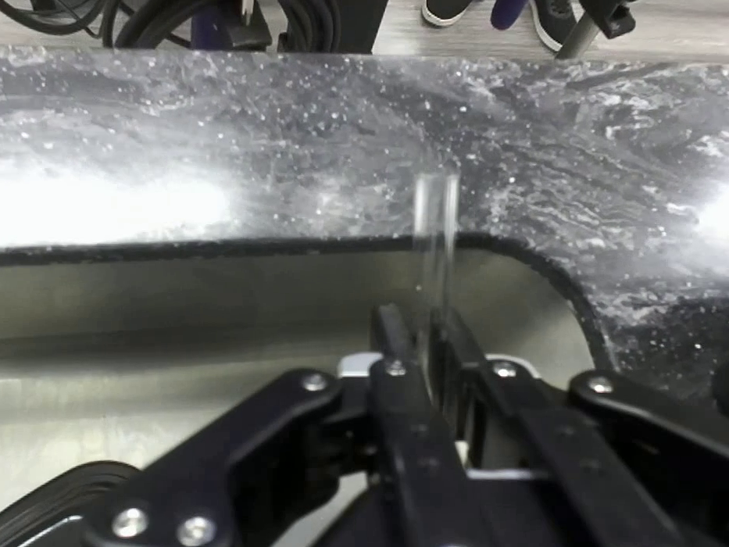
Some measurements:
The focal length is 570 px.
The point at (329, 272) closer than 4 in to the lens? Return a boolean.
False
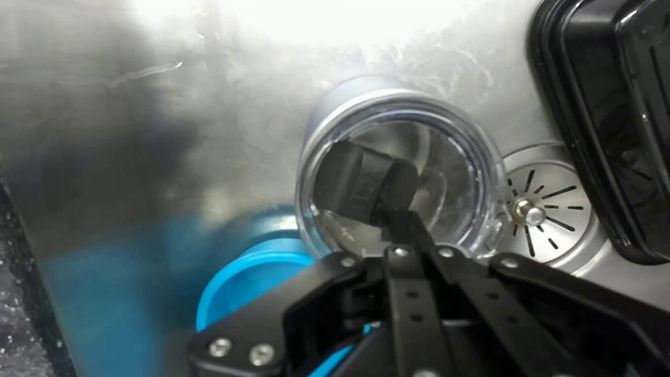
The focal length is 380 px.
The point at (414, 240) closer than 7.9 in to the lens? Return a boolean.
True
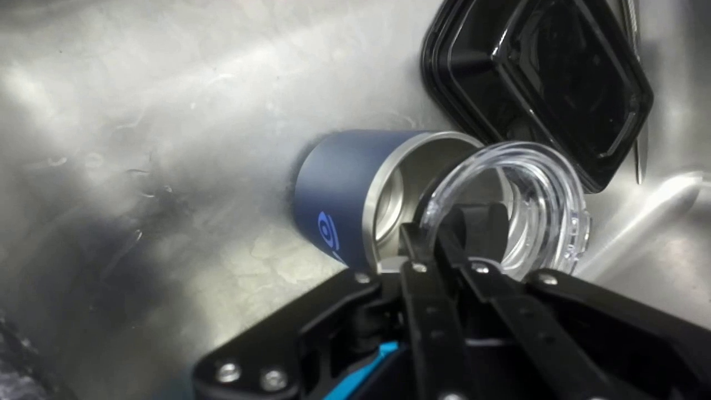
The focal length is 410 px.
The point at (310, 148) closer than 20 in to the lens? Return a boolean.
True
